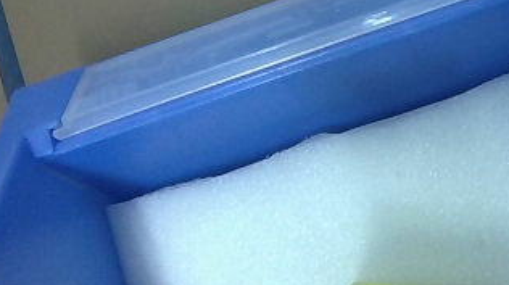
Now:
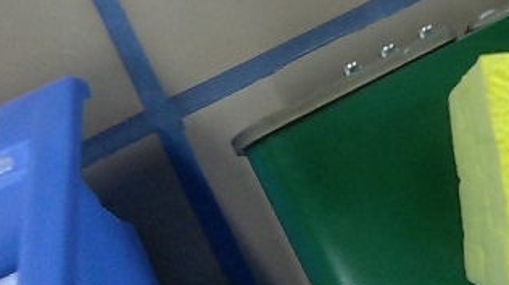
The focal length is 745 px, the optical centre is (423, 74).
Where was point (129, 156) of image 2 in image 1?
out of view
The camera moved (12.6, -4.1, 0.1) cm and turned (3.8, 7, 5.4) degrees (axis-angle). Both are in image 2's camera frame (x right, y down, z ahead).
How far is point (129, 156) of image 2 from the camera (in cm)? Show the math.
Match in image 1: out of view, so can't triangulate
Depth ≈ 30.0 cm
